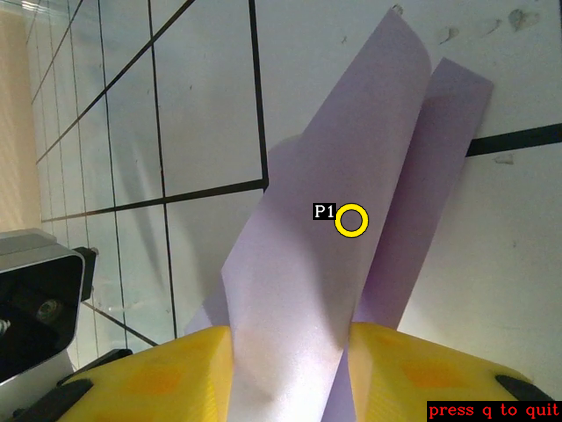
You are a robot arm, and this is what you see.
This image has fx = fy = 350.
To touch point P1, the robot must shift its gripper 16 mm to the right, 31 mm up and 11 mm forward.
